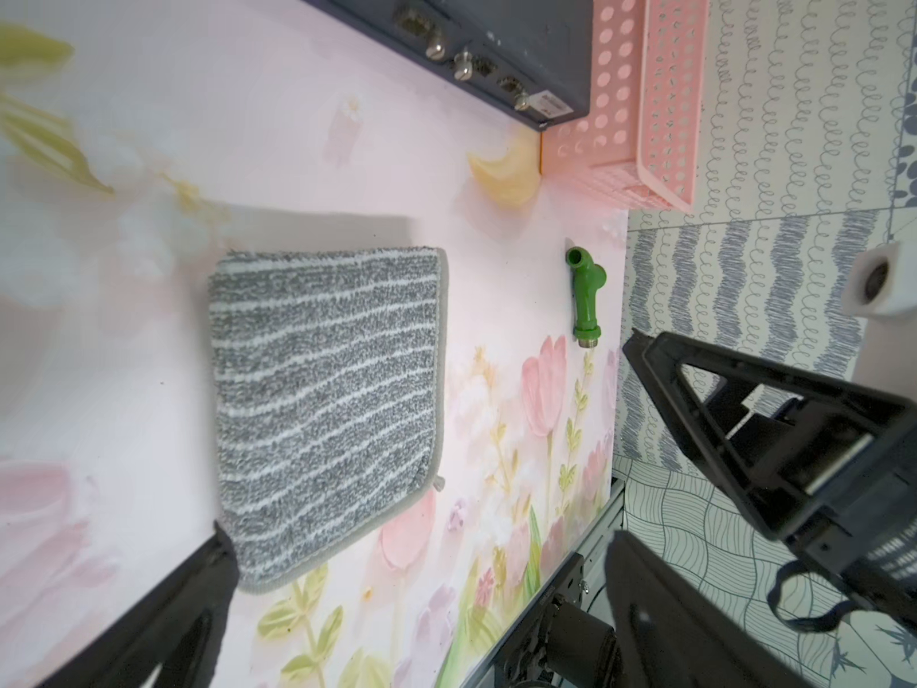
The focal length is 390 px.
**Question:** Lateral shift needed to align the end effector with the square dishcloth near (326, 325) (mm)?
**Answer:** left by 42

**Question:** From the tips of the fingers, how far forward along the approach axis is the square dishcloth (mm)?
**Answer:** 92

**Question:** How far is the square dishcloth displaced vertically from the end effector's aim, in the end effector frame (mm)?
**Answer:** up by 15

